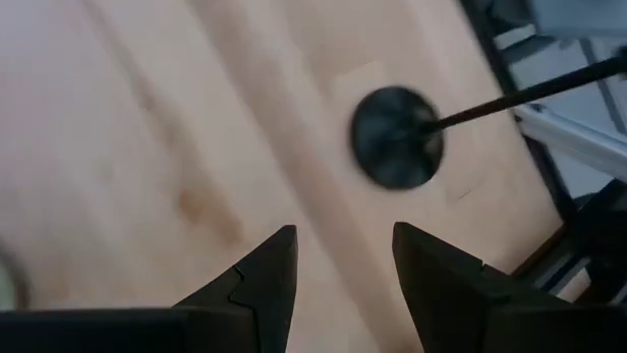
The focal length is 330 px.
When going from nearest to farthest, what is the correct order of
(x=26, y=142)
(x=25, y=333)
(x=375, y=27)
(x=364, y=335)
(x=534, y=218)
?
(x=25, y=333) < (x=26, y=142) < (x=364, y=335) < (x=375, y=27) < (x=534, y=218)

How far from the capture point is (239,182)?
0.616 feet

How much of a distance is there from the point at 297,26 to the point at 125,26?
0.324 feet

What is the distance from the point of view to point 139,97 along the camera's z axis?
17.4 cm

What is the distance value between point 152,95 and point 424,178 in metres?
0.177

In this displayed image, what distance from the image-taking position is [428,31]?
0.813ft

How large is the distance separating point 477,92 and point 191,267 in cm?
24.1

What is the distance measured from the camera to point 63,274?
15.5 centimetres

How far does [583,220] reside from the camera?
24.7cm

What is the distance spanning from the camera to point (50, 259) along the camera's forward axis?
15.4cm

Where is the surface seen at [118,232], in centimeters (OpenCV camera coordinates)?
(-9.8, 2.8, 16.5)

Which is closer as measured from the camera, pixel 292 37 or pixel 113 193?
pixel 113 193

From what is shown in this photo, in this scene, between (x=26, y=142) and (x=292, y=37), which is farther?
(x=292, y=37)

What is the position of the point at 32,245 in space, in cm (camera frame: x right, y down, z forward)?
(-13.2, 3.2, 15.2)

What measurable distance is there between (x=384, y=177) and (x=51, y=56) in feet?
0.636

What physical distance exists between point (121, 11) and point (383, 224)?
0.643 feet

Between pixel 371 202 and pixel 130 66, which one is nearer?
pixel 130 66

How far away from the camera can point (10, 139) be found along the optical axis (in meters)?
0.153

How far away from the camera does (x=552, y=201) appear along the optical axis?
273 millimetres

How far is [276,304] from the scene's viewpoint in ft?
0.242

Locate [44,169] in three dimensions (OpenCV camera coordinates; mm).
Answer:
(-130, -3, 156)

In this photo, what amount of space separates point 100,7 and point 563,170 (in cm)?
32.8

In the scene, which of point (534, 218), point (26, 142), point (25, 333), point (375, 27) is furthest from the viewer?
point (534, 218)
